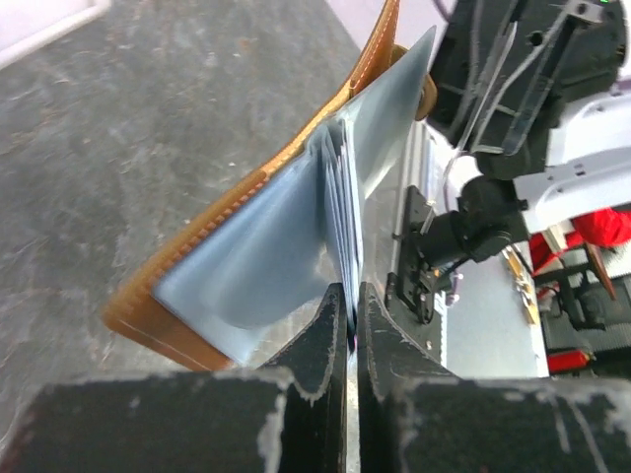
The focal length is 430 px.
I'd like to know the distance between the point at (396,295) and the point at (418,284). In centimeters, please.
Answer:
It comes to 4.1 cm.
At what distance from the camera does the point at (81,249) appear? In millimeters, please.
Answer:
The depth is 239 mm.
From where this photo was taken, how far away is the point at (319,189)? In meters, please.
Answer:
About 0.141 m from the camera.
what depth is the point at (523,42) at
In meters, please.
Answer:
It's 0.217 m away.
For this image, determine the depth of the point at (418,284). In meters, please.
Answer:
I'd say 0.505 m.
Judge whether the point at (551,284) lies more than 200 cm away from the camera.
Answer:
yes
